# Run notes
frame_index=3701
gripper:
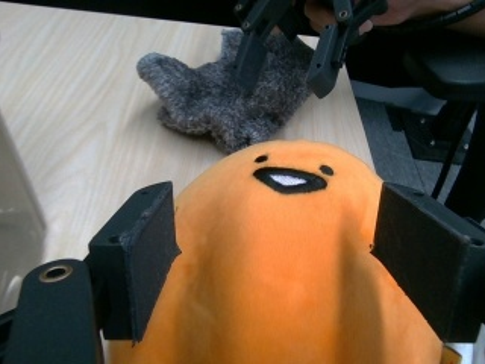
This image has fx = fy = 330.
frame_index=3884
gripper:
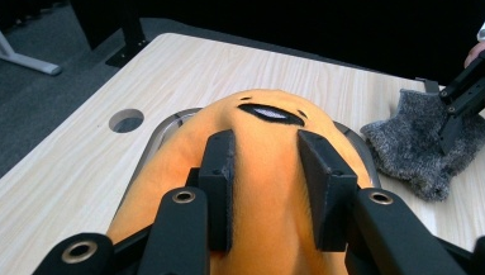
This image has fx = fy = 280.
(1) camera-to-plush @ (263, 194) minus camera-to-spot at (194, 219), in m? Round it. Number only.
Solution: 0.03
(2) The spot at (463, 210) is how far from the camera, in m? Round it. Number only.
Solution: 0.31
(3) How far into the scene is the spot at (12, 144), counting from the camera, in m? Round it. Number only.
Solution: 1.22
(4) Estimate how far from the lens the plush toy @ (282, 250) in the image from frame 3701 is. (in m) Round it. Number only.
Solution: 0.09
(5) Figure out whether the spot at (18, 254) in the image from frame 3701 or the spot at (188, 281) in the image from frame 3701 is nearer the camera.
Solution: spot at (188, 281) in the image from frame 3701
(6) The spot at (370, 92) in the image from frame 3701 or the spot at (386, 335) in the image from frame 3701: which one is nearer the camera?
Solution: spot at (386, 335) in the image from frame 3701
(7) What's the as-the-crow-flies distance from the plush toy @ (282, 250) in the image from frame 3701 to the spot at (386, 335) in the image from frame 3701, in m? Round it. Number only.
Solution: 0.03
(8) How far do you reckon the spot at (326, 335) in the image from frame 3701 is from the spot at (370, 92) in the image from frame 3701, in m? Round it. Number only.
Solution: 1.55
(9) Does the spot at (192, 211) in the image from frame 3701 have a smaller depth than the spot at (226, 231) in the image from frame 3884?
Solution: nope
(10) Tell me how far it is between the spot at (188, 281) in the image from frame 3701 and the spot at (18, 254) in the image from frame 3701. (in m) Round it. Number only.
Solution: 0.13
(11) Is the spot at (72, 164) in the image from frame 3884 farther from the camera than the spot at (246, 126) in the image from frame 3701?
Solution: yep
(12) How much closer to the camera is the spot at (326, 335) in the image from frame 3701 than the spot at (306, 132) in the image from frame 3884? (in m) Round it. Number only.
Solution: 0.03
